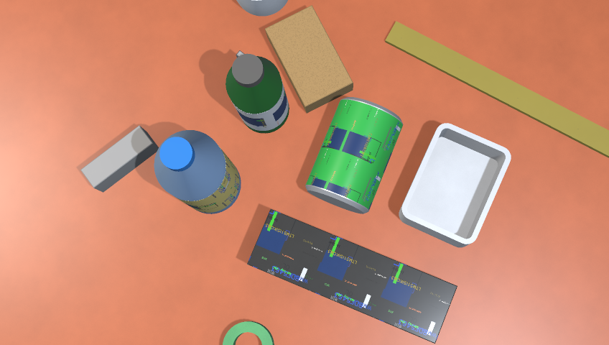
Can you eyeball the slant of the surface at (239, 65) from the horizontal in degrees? ~0 degrees.
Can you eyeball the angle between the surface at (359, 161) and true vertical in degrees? ~75 degrees.
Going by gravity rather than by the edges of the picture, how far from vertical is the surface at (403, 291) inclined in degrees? ~90 degrees.
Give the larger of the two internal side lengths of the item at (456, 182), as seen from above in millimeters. ~101 millimetres.
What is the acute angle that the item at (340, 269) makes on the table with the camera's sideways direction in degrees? ~23 degrees.
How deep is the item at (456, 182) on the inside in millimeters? ~48 millimetres.
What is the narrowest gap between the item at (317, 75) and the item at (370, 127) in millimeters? ~13 millimetres.
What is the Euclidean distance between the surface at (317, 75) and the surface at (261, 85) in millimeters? ~129 millimetres.
